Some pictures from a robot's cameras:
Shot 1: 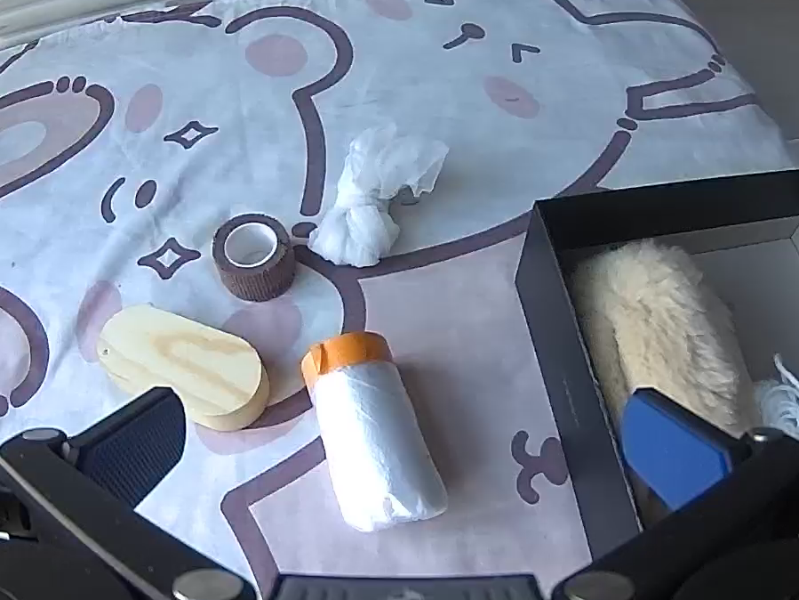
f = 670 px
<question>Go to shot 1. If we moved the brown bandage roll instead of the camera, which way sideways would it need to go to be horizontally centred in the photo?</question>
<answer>right</answer>
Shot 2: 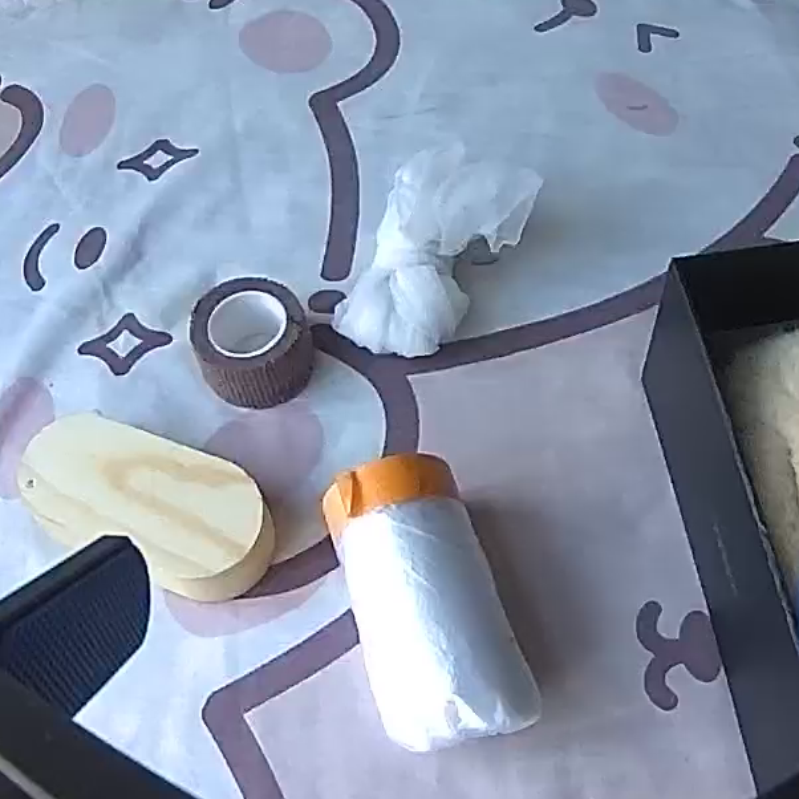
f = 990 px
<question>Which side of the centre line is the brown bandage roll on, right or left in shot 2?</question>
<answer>left</answer>
